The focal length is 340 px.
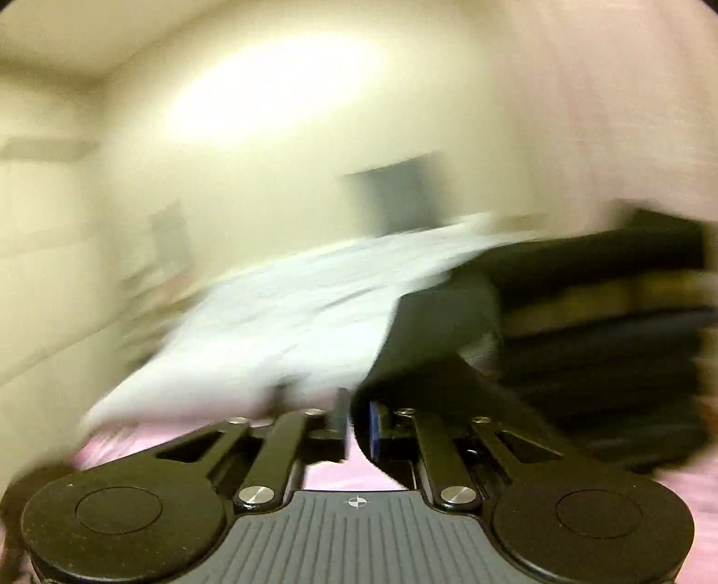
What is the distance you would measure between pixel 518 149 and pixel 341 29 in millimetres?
1245

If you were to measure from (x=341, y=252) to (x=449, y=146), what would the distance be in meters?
0.950

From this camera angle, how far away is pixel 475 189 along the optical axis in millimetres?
1780

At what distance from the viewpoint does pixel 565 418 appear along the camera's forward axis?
0.323 metres

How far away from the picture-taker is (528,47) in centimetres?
130.1

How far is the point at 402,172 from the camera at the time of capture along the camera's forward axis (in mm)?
1688

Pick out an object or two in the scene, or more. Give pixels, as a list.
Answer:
- sleeve (432, 336)
- blurred pale slab (288, 317)

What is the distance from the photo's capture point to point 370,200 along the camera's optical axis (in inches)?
67.69

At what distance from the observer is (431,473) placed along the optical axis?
0.062 m

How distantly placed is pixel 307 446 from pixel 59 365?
79.77 inches

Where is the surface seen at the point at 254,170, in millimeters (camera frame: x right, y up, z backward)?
(-574, 681, -1791)

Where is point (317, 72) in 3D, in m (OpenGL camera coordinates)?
(-0.229, 1.252, -1.672)

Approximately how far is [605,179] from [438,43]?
1.207m

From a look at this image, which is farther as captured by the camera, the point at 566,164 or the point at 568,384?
the point at 566,164

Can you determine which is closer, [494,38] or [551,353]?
[551,353]

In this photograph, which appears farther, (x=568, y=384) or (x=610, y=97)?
(x=610, y=97)

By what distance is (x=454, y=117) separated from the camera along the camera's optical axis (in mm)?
1702

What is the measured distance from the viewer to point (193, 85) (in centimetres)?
169.4
